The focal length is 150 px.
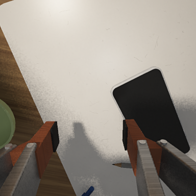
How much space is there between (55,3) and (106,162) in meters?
0.226

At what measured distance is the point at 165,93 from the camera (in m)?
0.192

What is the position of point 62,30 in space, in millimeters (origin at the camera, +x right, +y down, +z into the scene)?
(-41, -79, 176)

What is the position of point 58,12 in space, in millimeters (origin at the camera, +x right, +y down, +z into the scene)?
(-45, -96, 170)

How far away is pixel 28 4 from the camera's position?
0.550ft

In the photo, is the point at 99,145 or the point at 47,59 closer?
the point at 47,59

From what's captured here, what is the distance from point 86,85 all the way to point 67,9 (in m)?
0.090

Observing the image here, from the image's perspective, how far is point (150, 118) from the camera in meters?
0.204

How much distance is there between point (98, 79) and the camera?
195 mm

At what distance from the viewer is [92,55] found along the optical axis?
18.5 cm

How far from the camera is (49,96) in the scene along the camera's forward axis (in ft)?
0.664

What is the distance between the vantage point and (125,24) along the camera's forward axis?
0.173 metres

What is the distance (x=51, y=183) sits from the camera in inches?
9.95

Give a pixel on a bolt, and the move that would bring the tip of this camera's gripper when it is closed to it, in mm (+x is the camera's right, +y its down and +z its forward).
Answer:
(88, 191), offset (-7, 120, 97)

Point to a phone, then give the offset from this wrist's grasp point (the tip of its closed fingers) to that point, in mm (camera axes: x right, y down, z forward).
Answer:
[151,107], offset (78, -20, 49)

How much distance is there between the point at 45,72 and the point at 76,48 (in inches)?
1.97

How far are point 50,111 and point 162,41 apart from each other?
169 millimetres

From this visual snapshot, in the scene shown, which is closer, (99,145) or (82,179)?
(99,145)
